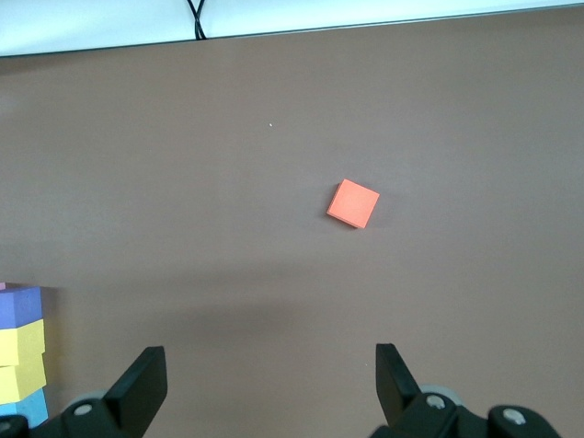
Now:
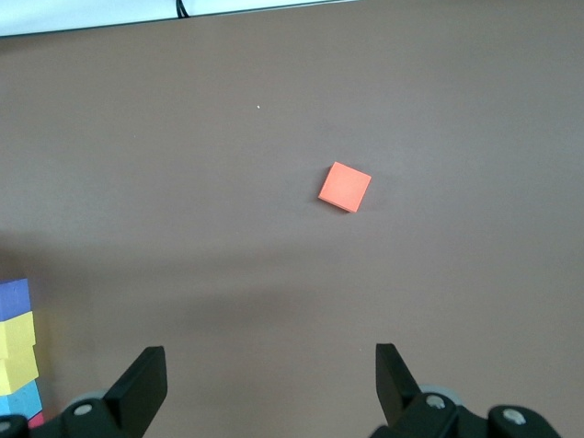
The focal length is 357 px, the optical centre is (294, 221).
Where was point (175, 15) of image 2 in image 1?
[193, 36]
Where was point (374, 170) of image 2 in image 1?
[382, 188]
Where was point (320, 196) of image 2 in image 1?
[329, 212]
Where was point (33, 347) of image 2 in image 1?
[42, 355]
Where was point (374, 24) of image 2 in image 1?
[383, 48]
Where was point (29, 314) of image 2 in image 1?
[41, 322]
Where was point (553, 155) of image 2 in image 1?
[556, 176]
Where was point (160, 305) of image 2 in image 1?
[169, 315]
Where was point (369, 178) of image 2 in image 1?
[377, 195]
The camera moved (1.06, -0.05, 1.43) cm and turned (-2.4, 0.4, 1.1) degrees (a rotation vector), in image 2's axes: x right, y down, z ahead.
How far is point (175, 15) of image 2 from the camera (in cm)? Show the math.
Match in image 1: (193, 36)
Lens distortion: small
With the camera's turn undone = (193, 36) rotated by (2.4, -0.4, -1.1) degrees = (184, 18)
Parallax in x = 184 - 175 = 9 px, too small to triangulate
Estimated depth: about 60.5 cm
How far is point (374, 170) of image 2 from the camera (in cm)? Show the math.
Match in image 1: (382, 188)
Lens distortion: small
With the camera's turn undone = (382, 188) rotated by (2.4, -0.4, -1.1) degrees = (379, 171)
Parallax in x = 379 - 374 = 5 px, too small to triangulate
Estimated depth: about 60.4 cm
